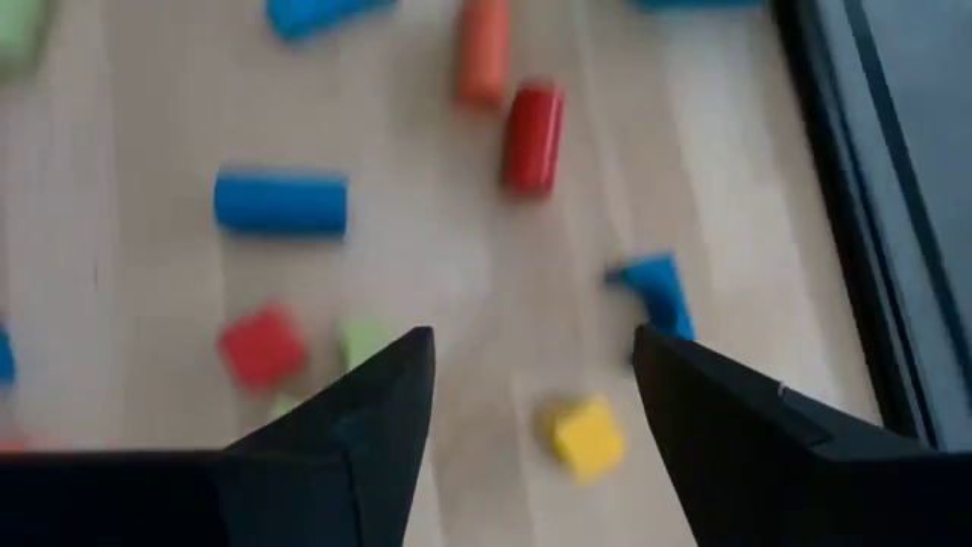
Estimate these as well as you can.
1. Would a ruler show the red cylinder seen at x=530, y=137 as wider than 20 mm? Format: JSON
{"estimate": true}
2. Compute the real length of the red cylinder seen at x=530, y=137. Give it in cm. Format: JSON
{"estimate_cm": 6.8}
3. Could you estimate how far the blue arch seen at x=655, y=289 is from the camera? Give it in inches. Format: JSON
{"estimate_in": 10.9}
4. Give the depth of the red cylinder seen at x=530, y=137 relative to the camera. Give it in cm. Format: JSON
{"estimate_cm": 27.5}
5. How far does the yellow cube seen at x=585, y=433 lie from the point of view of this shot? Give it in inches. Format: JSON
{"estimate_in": 9.8}
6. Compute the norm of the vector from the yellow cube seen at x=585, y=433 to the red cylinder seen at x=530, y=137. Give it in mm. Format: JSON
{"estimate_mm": 162}
